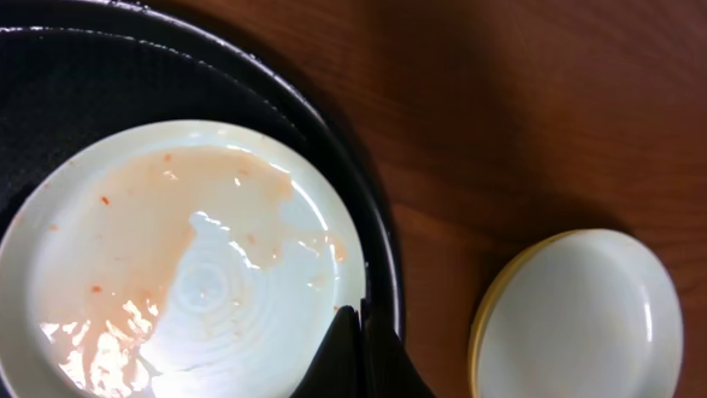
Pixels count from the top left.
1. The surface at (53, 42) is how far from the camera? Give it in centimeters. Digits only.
20.0
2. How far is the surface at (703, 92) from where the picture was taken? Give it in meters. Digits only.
0.353
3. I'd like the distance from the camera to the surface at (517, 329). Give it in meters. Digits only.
0.288
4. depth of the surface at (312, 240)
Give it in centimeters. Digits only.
24.2
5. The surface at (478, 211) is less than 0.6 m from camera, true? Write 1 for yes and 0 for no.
1
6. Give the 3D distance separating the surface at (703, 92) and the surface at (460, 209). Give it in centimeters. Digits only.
27.3
